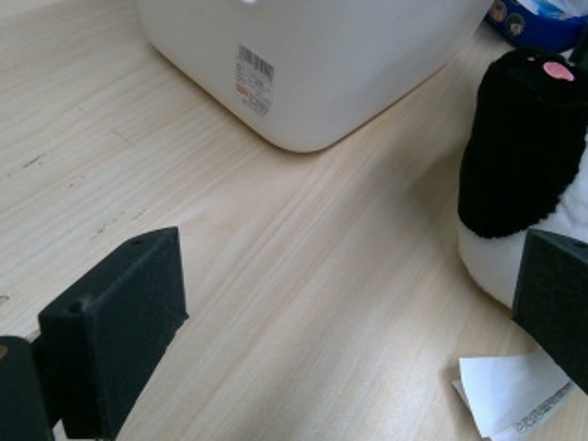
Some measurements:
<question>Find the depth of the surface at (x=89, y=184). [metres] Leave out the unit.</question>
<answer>0.219</answer>
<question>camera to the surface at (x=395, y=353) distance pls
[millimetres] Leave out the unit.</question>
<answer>197</answer>
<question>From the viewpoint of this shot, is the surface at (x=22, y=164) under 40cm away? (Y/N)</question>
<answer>Y.</answer>
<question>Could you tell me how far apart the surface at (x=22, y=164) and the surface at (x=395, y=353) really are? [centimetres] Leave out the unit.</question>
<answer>21.9</answer>
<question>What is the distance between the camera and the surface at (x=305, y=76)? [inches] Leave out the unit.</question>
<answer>7.9</answer>
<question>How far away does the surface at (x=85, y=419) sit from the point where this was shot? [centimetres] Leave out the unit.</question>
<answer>6.7</answer>
